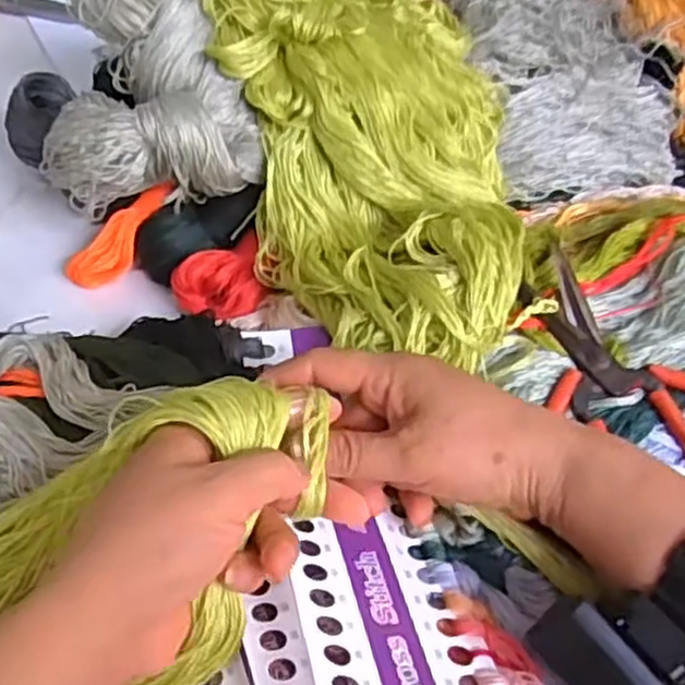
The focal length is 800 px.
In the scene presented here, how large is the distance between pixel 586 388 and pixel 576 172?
200 millimetres

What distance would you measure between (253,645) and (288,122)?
313 millimetres

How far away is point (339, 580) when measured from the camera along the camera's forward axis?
14.11 inches

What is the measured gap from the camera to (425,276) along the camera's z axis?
44.2cm

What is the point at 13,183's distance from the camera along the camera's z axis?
59.5 centimetres

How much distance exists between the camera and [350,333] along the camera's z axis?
447mm

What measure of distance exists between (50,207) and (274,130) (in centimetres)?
19.7

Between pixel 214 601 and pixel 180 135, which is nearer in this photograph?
pixel 214 601

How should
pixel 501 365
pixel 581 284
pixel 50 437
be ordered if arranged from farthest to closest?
pixel 581 284
pixel 501 365
pixel 50 437

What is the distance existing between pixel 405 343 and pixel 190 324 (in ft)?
0.407

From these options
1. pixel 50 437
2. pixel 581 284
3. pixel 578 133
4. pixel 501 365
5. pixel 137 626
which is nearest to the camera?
pixel 137 626

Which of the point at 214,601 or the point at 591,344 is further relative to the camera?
the point at 591,344

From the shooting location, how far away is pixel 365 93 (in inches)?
19.24

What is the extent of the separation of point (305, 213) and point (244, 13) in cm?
14.1

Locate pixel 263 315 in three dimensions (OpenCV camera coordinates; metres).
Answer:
(-0.050, -0.017, 0.494)

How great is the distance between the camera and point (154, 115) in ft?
1.559

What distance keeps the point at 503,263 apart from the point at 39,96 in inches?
13.58

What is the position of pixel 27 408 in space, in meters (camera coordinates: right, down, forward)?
(-0.164, 0.034, 0.400)

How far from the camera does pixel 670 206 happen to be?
1.798 ft

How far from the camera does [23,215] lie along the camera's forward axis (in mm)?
578

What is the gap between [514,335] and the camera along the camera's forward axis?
459mm

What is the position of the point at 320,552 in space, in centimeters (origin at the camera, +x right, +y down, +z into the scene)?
(-1.1, 9.6, 36.8)

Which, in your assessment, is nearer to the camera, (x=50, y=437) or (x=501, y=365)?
(x=50, y=437)
